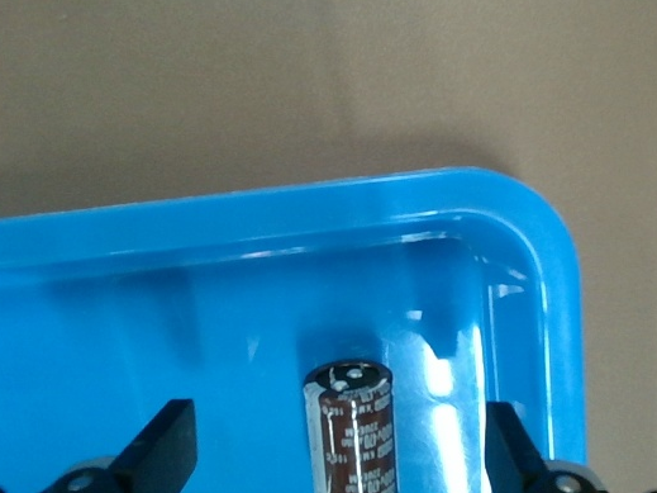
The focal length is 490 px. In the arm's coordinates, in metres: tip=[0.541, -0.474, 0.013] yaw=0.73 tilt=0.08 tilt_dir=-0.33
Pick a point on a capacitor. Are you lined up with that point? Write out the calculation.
Capacitor: pixel (348, 394)
Going straight down, the gripper lands at: (340, 428)
Offset right in the image ≈ 0.003 m
Offset up in the image ≈ 0.016 m
Image right, in the arm's axes = (cos(yaw), sin(yaw)) = (cos(0.73), sin(0.73)) = (0.745, 0.667)
Image up, in the arm's axes = (-sin(yaw), cos(yaw)) = (-0.667, 0.745)
Move = offset right × image right + offset up × image up = 0.003 × (0.745, 0.667) + 0.016 × (-0.667, 0.745) = (-0.008, 0.014) m
New position = tip + move = (0.541, -0.474) + (-0.008, 0.014) = (0.533, -0.460) m
Length of the move = √((-0.008)² + 0.014²) = 0.016 m
Lined up (within 0.02 m)? 0.016 < 0.02, so yes
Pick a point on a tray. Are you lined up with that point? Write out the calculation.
Tray: pixel (104, 313)
Going straight down, the gripper lands at: (340, 428)
Offset right in the image ≈ -0.083 m
Offset up in the image ≈ 0.036 m
Image right, in the arm's axes = (cos(yaw), sin(yaw)) = (cos(0.73), sin(0.73)) = (0.745, 0.667)
Image up, in the arm's axes = (-sin(yaw), cos(yaw)) = (-0.667, 0.745)
Move = offset right × image right + offset up × image up = -0.083 × (0.745, 0.667) + 0.036 × (-0.667, 0.745) = (-0.086, -0.029) m
New position = tip + move = (0.541, -0.474) + (-0.086, -0.029) = (0.455, -0.503) m
Length of the move = √((-0.086)² + (-0.029)²) = 0.091 m
Lined up (within 0.02 m)? 0.091 ≥ 0.02, so no
